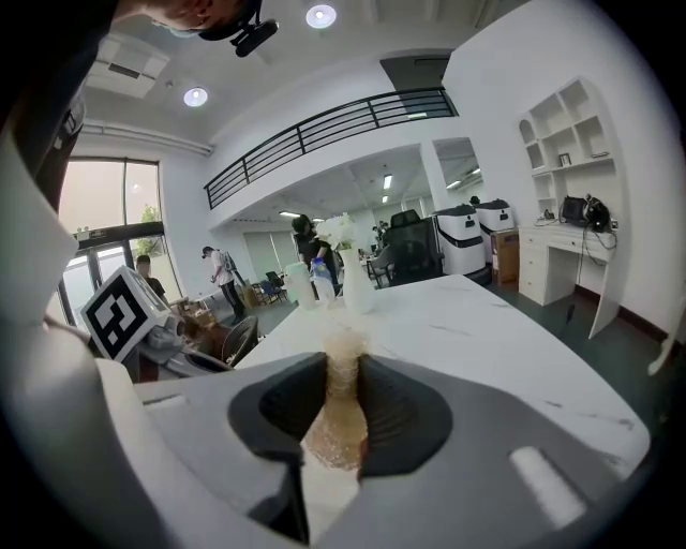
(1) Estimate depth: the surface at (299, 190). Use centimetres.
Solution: 369.4 cm
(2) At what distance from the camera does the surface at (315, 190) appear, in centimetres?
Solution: 391.5 cm
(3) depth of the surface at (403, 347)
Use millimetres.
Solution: 300 mm
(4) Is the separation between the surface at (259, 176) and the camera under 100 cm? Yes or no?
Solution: no
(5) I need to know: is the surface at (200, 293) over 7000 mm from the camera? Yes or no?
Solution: no
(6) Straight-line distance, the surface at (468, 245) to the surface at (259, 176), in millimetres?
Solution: 3962 mm
